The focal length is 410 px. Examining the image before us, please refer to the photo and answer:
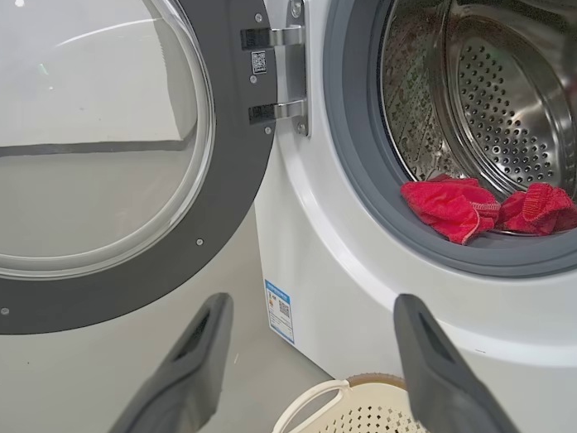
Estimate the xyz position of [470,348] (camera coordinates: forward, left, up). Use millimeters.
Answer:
(384, -177, -128)

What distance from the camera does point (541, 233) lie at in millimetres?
377

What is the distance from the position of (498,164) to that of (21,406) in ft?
2.79

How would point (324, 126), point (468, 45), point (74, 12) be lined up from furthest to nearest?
point (468, 45) > point (324, 126) > point (74, 12)

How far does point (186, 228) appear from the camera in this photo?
44.3 cm

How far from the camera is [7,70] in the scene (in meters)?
0.31

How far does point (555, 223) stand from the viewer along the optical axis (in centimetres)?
37.0

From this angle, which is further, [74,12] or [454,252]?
[454,252]

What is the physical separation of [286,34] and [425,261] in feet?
0.90

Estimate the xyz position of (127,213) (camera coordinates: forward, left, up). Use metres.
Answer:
(0.406, 0.158, 0.003)

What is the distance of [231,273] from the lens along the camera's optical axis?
898mm

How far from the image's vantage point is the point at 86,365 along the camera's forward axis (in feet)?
2.27

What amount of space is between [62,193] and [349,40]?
308 mm

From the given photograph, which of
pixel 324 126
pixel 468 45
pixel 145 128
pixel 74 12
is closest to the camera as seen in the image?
pixel 74 12

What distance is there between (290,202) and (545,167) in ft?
1.32

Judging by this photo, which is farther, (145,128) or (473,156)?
(473,156)

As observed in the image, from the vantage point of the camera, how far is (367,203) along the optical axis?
17.88 inches

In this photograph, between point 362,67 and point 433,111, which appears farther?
point 433,111

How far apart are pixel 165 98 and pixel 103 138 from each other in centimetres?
6.7

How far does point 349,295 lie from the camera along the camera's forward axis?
50.3 cm

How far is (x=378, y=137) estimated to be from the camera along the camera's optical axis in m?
0.48

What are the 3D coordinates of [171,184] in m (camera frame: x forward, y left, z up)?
(0.419, 0.118, 0.032)

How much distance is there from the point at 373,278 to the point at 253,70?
26.6cm
